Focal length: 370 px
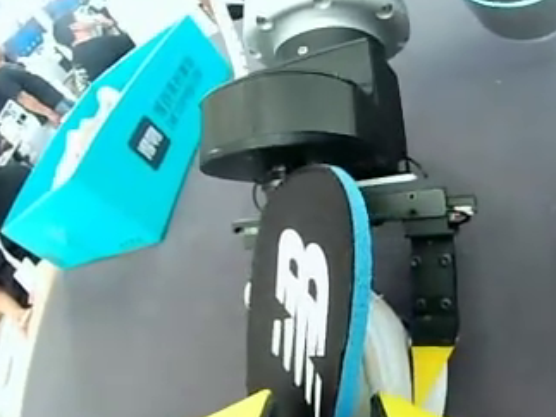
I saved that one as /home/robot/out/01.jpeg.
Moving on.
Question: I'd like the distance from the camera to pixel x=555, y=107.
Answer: 24.5 centimetres

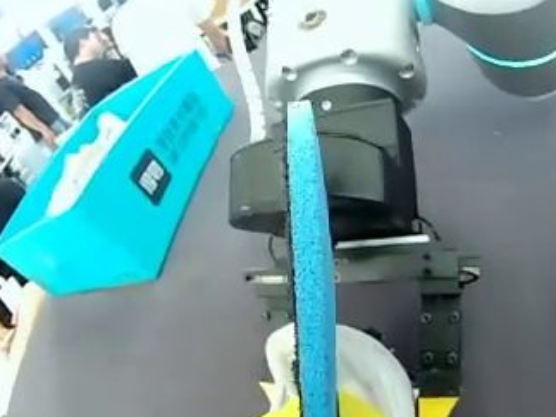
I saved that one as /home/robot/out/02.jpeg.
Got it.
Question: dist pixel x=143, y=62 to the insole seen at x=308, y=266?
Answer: 153.3 centimetres

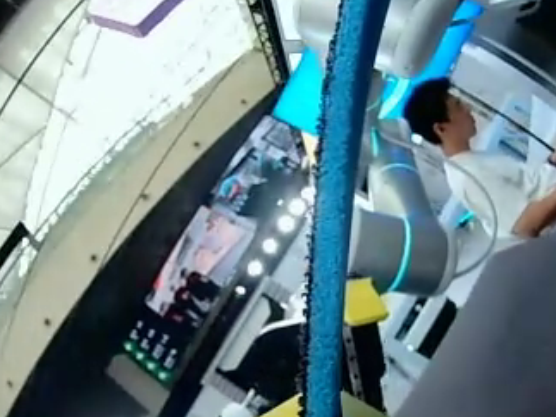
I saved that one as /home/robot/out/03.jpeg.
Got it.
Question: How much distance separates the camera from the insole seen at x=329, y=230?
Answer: 6.1 centimetres

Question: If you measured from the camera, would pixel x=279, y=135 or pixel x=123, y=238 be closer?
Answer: Pixel x=123, y=238

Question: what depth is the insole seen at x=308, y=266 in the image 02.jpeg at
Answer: 8.0 centimetres

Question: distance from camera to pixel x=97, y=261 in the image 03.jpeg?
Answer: 586.1 centimetres

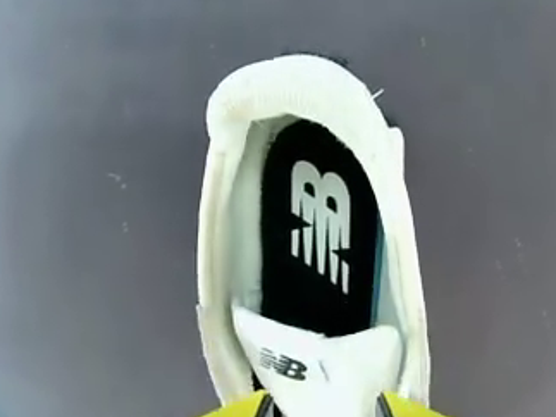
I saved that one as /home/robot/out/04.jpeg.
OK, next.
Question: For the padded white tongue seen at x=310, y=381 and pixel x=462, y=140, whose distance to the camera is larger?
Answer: Pixel x=462, y=140

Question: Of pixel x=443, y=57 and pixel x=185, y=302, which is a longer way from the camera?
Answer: Pixel x=185, y=302

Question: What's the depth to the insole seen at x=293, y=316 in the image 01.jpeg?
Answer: 11.4 centimetres

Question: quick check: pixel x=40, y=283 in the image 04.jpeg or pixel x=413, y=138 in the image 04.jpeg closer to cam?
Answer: Pixel x=413, y=138 in the image 04.jpeg

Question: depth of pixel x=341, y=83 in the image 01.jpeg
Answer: 12.6 centimetres

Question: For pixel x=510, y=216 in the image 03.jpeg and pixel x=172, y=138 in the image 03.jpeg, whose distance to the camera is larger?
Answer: Pixel x=172, y=138 in the image 03.jpeg

